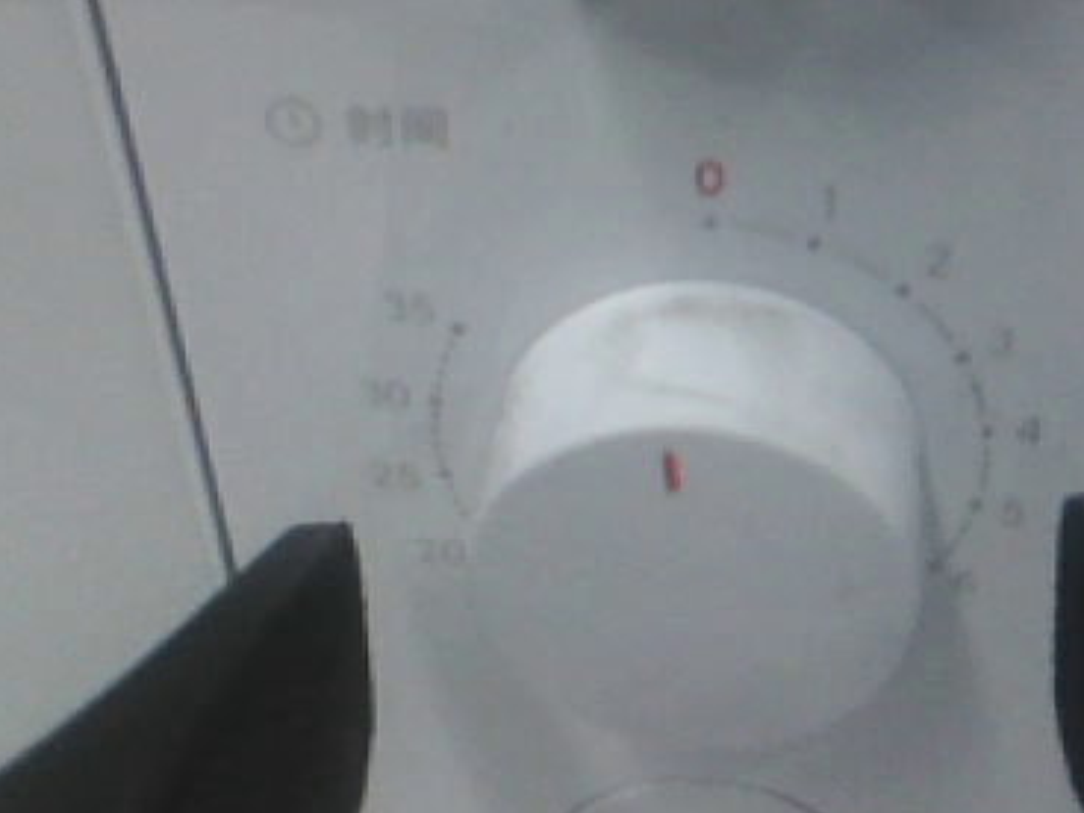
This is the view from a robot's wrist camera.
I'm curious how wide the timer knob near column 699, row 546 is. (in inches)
1.3 inches
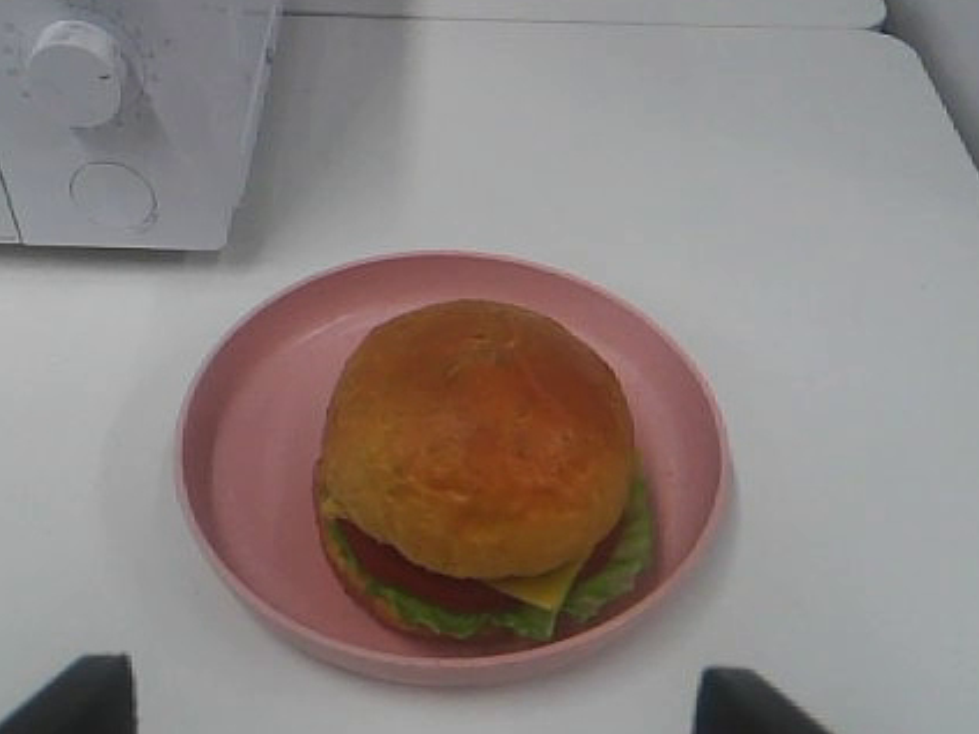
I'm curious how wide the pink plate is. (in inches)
7.7 inches
